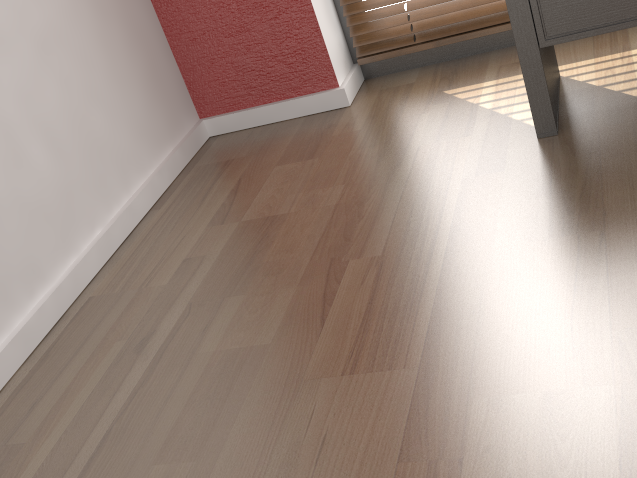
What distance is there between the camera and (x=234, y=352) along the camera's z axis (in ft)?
5.66

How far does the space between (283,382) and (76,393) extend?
1.53ft

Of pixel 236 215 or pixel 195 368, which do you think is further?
pixel 236 215

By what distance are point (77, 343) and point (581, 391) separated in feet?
3.72

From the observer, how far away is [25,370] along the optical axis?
1941 mm

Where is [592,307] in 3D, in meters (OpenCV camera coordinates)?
(0.46, 0.12, 1.47)

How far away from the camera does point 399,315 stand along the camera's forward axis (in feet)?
5.40

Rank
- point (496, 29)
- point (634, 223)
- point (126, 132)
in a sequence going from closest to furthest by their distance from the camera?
point (634, 223), point (126, 132), point (496, 29)

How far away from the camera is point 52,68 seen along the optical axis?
7.42ft

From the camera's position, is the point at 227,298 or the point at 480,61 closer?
the point at 227,298

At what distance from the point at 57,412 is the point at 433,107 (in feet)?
4.43

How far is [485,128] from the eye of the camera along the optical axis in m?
2.28

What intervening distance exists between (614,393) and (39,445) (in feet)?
3.39

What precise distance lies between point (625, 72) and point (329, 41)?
91cm

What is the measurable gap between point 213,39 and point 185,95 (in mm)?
212

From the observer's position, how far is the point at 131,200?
8.12 feet

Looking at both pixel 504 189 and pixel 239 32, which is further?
pixel 239 32

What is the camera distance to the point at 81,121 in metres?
2.34

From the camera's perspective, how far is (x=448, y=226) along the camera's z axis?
6.18 feet

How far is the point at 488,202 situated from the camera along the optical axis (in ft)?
6.30

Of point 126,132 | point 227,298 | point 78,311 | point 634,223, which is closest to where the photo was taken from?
point 634,223

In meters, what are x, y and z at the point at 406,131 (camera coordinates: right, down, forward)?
(0.24, -0.30, 2.44)

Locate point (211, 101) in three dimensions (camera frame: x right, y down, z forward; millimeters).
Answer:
(-348, -449, 2906)
